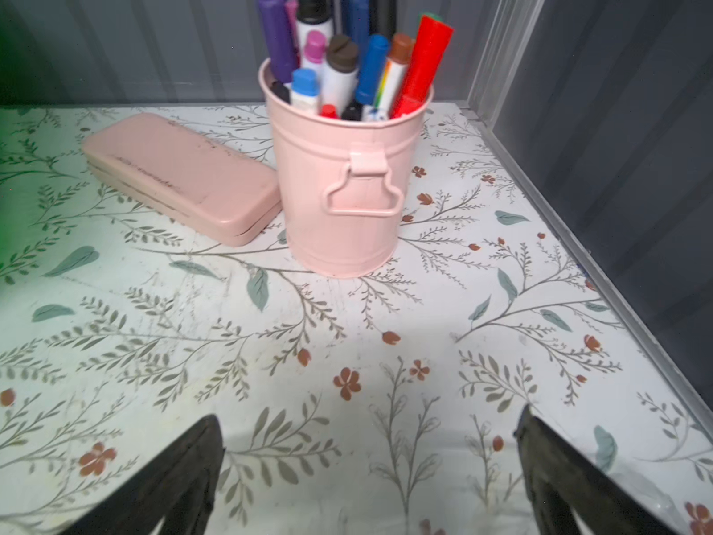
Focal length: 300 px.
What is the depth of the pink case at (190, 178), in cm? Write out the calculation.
Actual size ≈ 16.3 cm
Opposite edges: (96, 132), (273, 218)
Size in pixels = √((273 − 96)² + (218 − 132)²) = 197 px
Distance from the camera = focal length × actual size / size in pixels = 300 × 16.3 / 197 = 24.8 cm
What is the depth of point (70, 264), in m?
0.207
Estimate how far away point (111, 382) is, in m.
0.167
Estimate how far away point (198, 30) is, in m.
0.344
